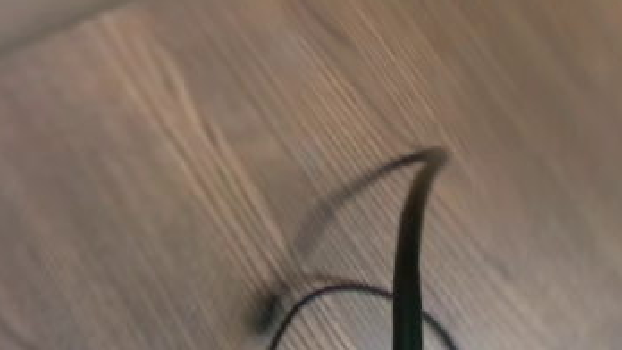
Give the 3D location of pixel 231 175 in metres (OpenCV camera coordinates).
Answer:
(-0.053, 0.001, 0.422)

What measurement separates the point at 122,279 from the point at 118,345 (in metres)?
0.04

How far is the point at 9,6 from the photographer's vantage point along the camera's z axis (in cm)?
42.7

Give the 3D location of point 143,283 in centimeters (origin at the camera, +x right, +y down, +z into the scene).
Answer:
(-10.6, 7.1, 39.7)

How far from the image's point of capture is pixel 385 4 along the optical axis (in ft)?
1.55

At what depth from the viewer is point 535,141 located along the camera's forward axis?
1.439 feet

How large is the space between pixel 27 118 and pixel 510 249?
34.7 centimetres

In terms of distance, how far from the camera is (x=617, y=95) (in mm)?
456

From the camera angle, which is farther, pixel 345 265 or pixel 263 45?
pixel 263 45

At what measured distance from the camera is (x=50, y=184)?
1.369ft

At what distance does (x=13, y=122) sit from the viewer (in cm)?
43.0

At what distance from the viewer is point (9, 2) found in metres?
0.42

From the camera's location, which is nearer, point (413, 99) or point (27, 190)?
point (27, 190)

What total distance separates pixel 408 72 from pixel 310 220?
14.2 centimetres

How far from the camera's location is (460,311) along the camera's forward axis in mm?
394

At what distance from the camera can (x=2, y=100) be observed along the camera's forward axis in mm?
435

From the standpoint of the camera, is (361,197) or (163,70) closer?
(361,197)

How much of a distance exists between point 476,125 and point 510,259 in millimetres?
108

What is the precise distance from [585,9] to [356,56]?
20.9 centimetres

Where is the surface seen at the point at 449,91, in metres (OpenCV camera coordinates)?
(0.109, -0.065, 0.449)

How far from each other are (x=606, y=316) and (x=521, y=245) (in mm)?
84
